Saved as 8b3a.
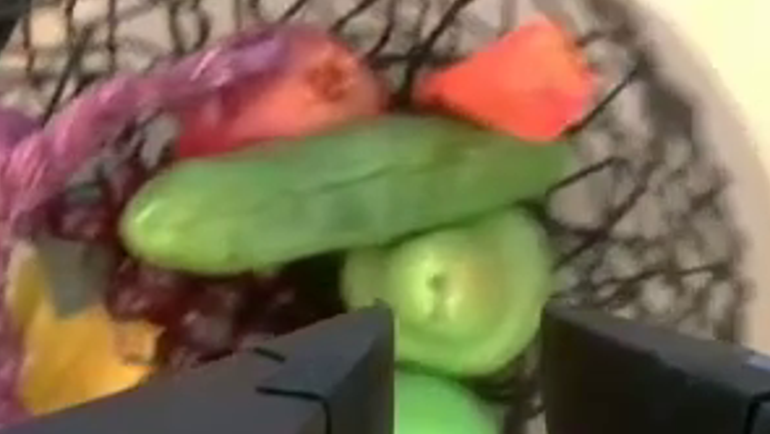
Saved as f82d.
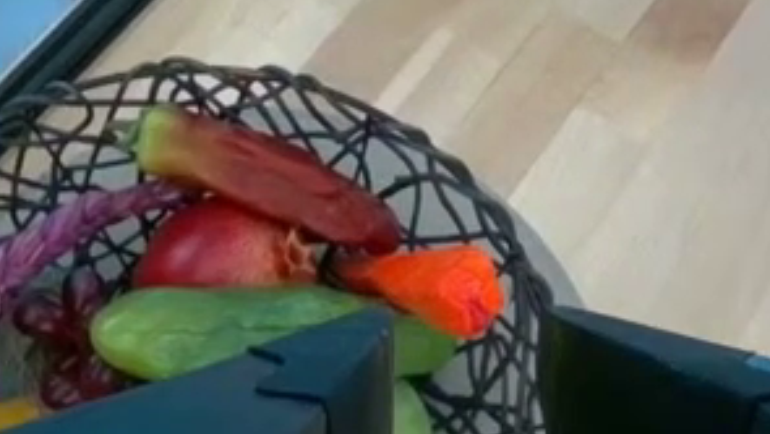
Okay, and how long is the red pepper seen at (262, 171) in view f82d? The longest visible dimension of the red pepper seen at (262, 171) in view f82d is 119 millimeters.
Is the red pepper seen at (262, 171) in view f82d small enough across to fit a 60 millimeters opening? Yes.
